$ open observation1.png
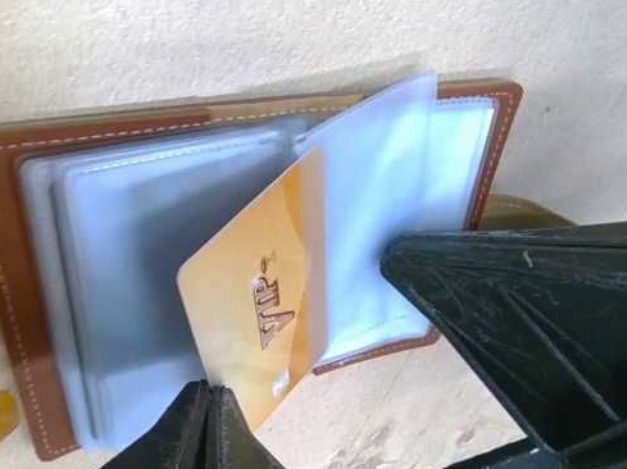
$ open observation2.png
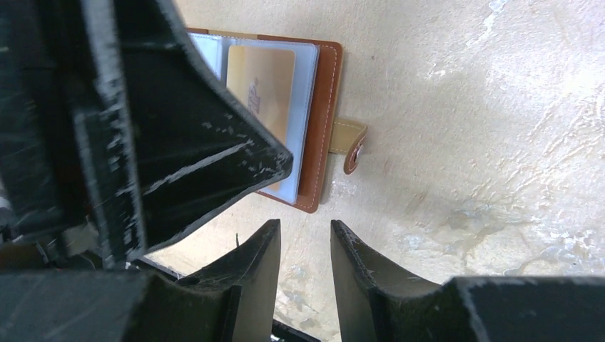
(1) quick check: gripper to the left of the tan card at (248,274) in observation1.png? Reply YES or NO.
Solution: YES
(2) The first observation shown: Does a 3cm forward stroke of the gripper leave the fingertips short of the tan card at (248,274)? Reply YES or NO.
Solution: NO
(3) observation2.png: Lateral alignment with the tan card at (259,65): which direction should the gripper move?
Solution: Left
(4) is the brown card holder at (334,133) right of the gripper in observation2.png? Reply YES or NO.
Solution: YES
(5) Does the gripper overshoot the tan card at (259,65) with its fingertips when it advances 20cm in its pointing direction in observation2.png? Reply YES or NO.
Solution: YES
